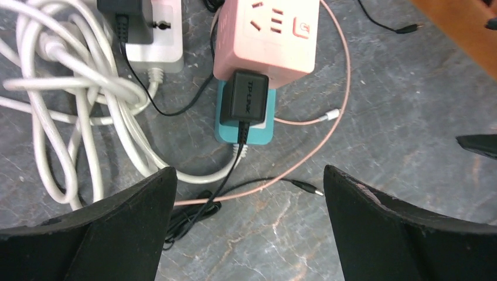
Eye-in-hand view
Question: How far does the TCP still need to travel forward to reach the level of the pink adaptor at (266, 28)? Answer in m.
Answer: 0.078 meters

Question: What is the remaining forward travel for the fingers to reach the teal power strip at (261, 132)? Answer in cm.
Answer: 6.8 centimeters

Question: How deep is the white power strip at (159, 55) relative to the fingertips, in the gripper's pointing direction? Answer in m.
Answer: 0.106 meters

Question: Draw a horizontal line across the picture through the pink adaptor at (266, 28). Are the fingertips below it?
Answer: Yes

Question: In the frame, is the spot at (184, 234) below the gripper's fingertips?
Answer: Yes

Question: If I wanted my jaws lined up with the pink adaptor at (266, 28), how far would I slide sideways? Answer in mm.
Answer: Right 11 millimeters

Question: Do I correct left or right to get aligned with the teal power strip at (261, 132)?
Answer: Right

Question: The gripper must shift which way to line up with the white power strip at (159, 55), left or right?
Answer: Left

